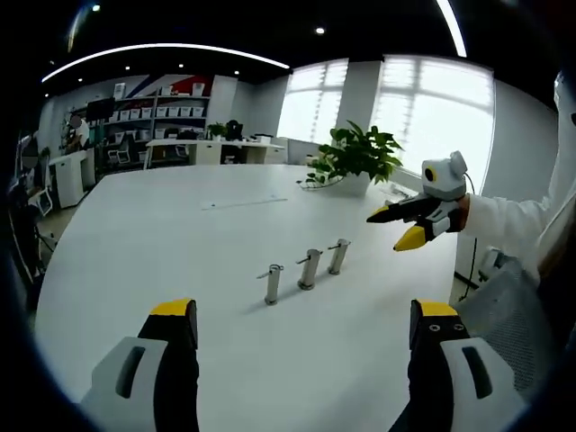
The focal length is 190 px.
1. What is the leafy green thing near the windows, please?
It's a plant.
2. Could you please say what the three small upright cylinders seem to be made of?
They seem to be made of silvery metal.
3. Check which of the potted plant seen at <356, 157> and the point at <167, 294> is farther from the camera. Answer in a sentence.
Between the potted plant seen at <356, 157> and the point at <167, 294>, the object deeper in the scene is the potted plant seen at <356, 157>.
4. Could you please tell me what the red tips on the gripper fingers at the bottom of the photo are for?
Sorry, those tips are yellow, not red.
